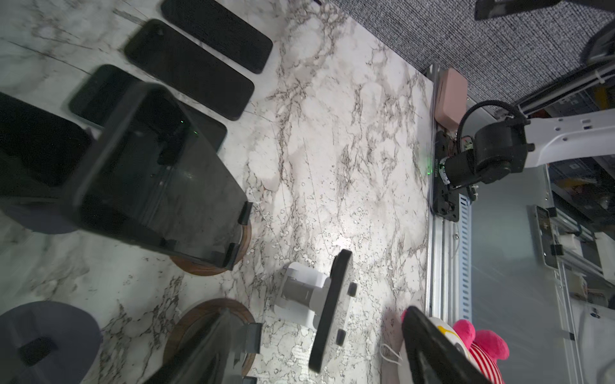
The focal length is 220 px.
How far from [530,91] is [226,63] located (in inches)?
30.81

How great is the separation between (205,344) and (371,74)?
513 mm

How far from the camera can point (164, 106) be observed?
0.107 meters

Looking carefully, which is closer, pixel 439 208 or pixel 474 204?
pixel 439 208

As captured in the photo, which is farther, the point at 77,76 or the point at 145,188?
the point at 77,76

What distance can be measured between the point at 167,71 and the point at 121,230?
0.266 m

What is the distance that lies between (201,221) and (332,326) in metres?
0.111

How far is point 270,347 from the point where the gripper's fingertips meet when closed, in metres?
0.215

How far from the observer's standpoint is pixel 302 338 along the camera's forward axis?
0.923 feet

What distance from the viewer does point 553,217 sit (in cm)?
65.1

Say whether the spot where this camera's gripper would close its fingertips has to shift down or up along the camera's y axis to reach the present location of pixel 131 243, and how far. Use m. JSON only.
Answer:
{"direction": "up", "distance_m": 0.030}

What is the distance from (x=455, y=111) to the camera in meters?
0.518

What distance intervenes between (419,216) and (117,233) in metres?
0.444

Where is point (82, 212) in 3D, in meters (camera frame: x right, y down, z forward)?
(-0.088, 0.005, 0.081)

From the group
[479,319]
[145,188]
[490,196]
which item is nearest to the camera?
[145,188]

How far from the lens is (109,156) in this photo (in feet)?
0.283

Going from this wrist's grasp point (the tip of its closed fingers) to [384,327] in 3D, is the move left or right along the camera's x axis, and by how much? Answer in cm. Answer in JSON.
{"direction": "right", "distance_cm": 10.8}

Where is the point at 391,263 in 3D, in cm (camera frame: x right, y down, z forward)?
(13.2, 10.7, 37.2)

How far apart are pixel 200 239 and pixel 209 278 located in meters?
0.118

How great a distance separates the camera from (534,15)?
459 mm

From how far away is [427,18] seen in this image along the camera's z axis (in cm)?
50.9

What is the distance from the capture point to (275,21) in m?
0.382

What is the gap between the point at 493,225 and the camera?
53.1cm

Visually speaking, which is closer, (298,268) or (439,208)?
(298,268)

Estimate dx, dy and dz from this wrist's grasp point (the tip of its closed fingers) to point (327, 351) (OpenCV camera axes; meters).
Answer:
(0.008, 0.037, 0.037)

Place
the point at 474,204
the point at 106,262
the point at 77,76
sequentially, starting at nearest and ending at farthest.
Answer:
the point at 106,262 < the point at 77,76 < the point at 474,204

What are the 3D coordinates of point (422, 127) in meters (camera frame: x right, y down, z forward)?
(0.249, -0.153, 0.500)
